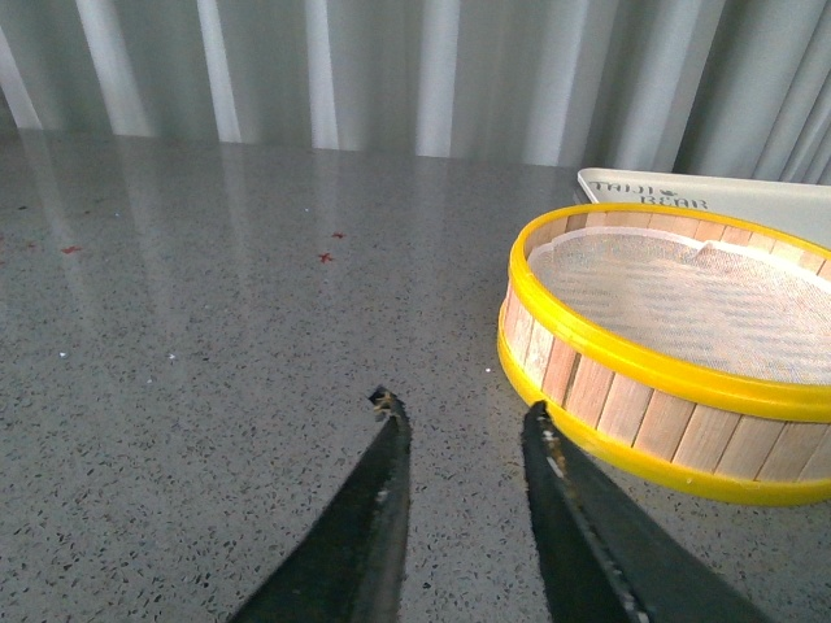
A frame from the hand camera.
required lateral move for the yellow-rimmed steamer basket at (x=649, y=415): Right.
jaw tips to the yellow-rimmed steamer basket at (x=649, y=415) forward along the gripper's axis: 10.2 cm.
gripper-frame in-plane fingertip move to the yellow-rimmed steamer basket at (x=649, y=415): 9.7 cm to the right, 8.4 cm down.
